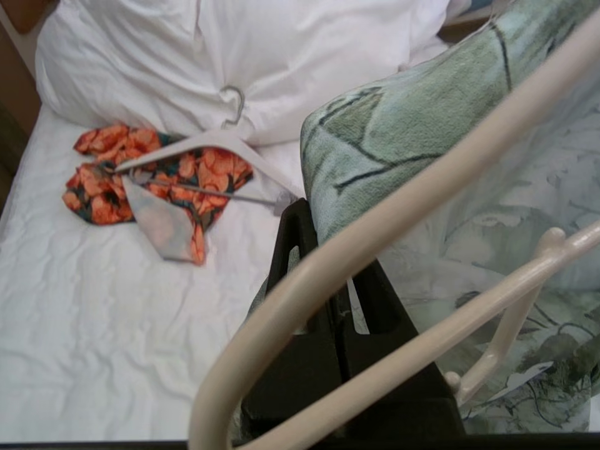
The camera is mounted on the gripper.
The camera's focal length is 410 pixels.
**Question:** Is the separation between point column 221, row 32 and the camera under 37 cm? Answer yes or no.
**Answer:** No

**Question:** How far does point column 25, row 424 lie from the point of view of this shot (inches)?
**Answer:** About 22.0 in

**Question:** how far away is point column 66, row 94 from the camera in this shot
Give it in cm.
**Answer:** About 98.6 cm

